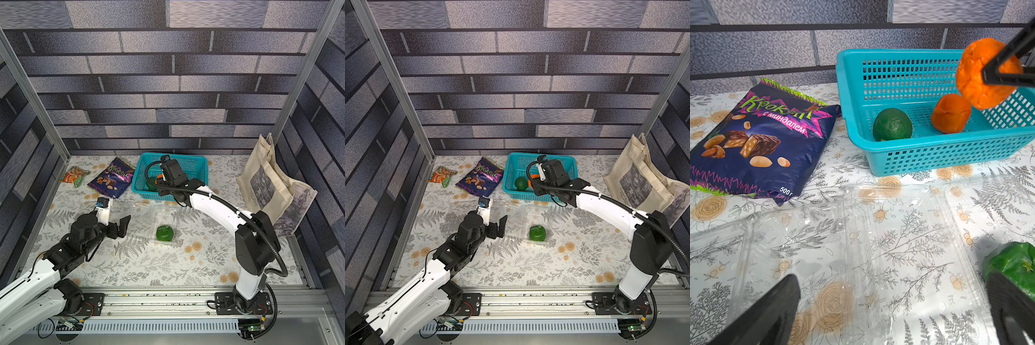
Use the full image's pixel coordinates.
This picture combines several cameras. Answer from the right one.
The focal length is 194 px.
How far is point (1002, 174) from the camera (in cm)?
36.8
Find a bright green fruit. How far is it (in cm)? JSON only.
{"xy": [1020, 275], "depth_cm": 20.3}
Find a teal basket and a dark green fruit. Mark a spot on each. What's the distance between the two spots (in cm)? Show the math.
Teal basket: at (955, 155), depth ≈ 32.2 cm
Dark green fruit: at (892, 124), depth ≈ 31.4 cm
Gap across the image ≈ 11.4 cm
Depth gap = 32.2 - 31.4 = 0.8 cm
Straight-line distance = √(gap across the image² + depth gap²) = √(11.4² + 0.8²) = 11.4 cm
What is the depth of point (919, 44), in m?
0.536
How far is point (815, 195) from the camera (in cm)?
30.3
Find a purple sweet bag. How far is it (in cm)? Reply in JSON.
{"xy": [755, 140], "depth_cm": 27.8}
